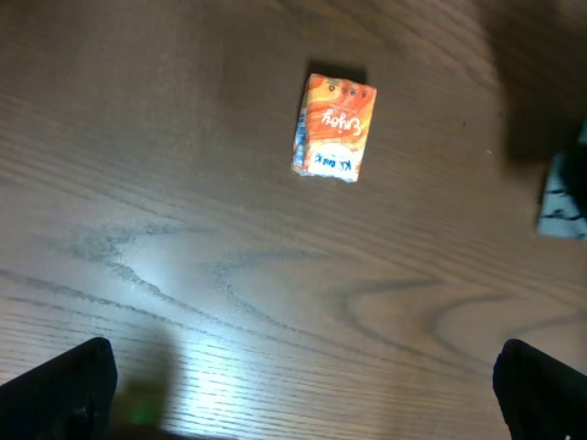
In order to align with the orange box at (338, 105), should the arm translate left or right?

I'd say right.

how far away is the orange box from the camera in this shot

The camera is 29.7cm from the orange box.

